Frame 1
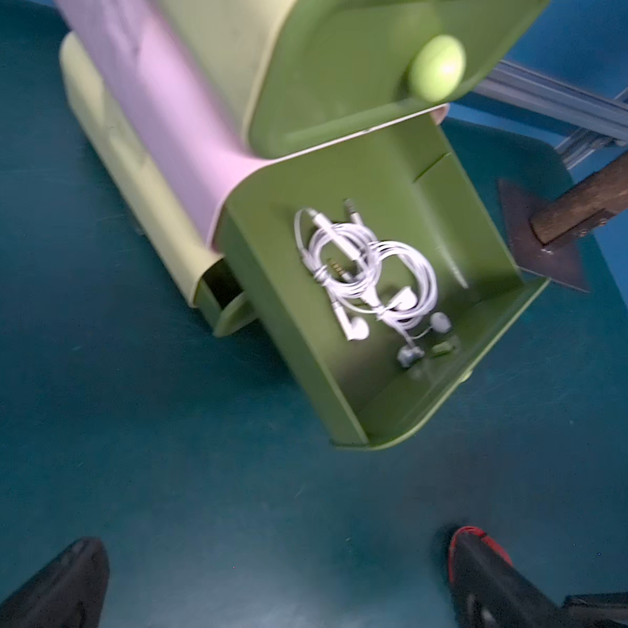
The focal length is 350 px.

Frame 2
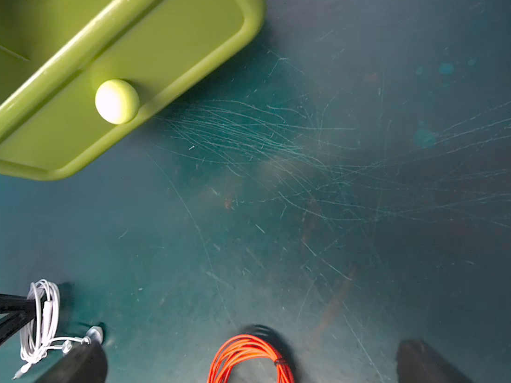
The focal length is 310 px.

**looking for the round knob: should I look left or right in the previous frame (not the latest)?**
Right.

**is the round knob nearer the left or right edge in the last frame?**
Left.

